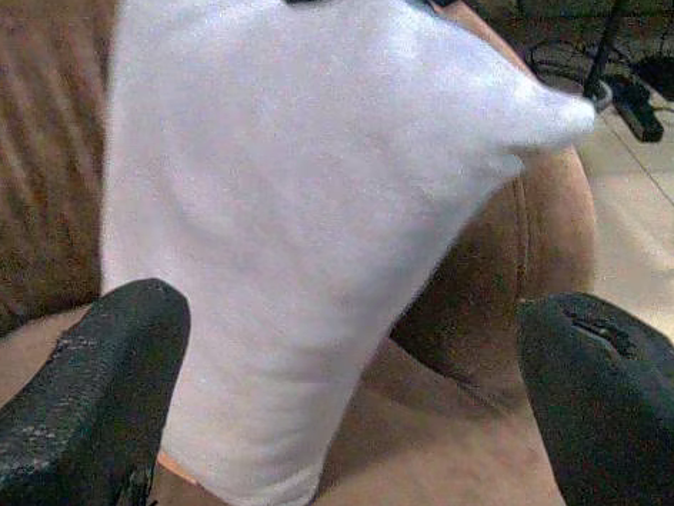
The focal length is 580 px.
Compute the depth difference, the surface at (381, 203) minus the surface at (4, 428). ~204 millimetres.
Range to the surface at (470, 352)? ~576 millimetres.
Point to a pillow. (297, 183)
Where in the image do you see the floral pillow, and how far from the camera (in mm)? I don't see any floral pillow in this image.
